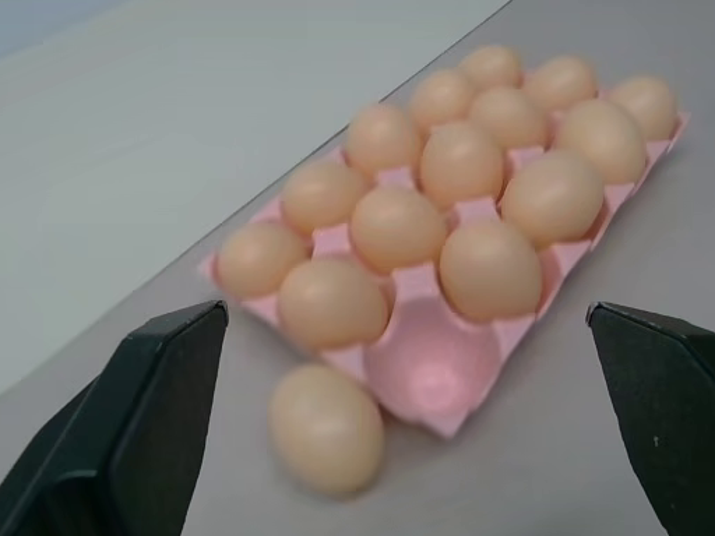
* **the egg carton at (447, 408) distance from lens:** 8 inches
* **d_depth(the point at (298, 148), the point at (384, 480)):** 6 inches
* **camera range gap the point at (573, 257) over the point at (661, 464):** 5 inches
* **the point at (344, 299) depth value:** 8 inches
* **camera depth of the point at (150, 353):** 3 inches
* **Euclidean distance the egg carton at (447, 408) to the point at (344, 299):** 2 inches
